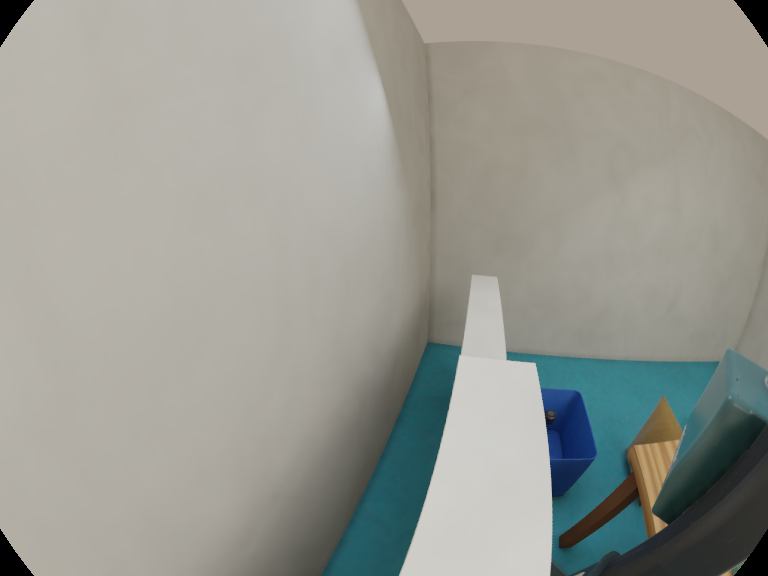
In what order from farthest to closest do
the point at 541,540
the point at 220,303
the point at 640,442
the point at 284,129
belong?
the point at 640,442
the point at 284,129
the point at 220,303
the point at 541,540

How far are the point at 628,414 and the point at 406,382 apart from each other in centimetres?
176.0

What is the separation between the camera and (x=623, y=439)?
1123 mm

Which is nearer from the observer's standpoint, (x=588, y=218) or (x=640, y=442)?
(x=640, y=442)

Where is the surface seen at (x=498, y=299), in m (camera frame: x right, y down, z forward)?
(0.532, 0.053, 1.194)

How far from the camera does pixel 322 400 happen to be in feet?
2.352

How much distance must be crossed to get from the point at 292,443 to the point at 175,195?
1.954 feet

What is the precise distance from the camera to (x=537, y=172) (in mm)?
1652

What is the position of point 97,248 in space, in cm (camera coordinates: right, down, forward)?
(-31.8, -4.4, 18.1)

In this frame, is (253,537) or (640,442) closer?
(253,537)

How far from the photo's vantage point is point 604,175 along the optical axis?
145.1 cm

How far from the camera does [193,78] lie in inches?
9.44

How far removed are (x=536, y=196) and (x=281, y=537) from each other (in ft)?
7.598

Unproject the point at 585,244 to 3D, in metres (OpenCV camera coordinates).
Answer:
(1.560, -0.337, 1.698)

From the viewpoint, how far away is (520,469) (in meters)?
0.305

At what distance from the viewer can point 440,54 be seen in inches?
59.69

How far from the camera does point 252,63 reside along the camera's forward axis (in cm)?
32.8

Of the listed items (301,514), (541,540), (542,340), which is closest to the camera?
(541,540)

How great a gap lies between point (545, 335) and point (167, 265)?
2.505 meters

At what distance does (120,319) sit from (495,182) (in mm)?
2105

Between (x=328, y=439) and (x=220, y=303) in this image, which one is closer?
(x=220, y=303)

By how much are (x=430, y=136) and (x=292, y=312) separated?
71.34 inches

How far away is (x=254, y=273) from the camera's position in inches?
17.64
